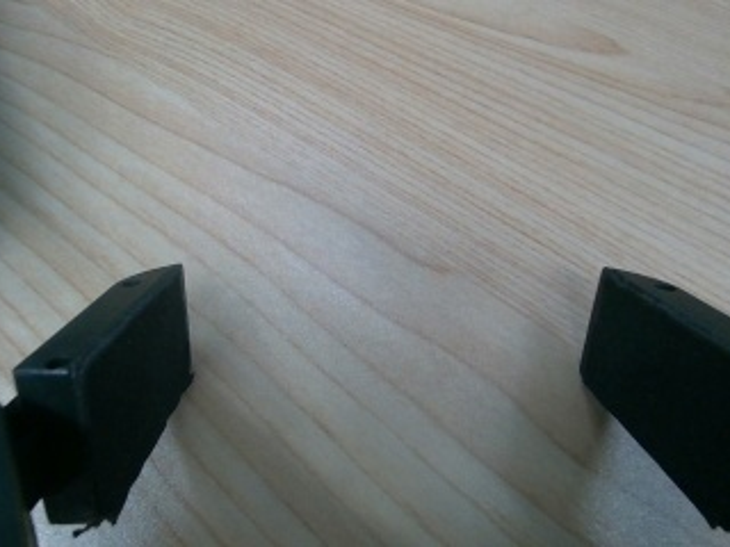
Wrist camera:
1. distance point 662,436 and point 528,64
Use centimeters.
Just about 10.9 cm.
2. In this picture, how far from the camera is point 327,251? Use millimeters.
I'd estimate 113 mm.
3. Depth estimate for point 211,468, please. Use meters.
Looks like 0.090 m.
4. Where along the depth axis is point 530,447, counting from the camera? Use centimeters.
Point 530,447 sits about 9.5 cm away.
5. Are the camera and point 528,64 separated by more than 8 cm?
yep
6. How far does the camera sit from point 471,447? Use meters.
About 0.094 m.
